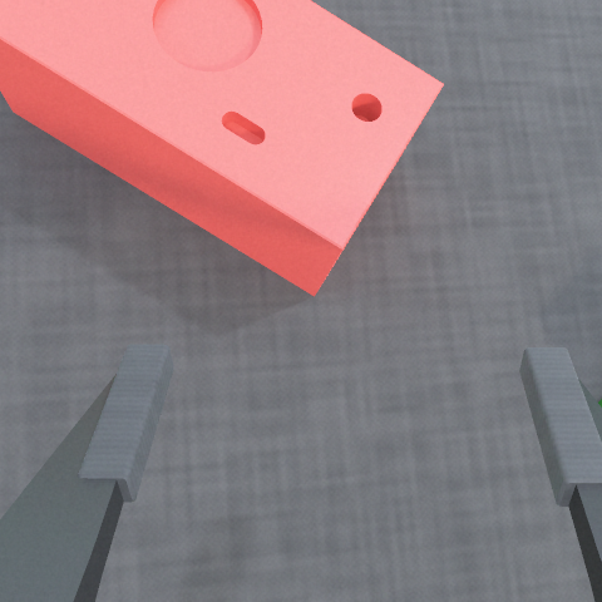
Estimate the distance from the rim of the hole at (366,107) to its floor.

~0.012 m

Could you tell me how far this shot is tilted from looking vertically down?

~14°

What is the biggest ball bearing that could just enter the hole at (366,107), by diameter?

~0.008 m

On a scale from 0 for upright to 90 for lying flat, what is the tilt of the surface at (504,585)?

~90°

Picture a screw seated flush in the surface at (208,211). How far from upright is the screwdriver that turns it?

~90°

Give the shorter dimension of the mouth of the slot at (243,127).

~0.005 m

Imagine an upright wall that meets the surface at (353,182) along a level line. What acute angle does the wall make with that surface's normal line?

~0°

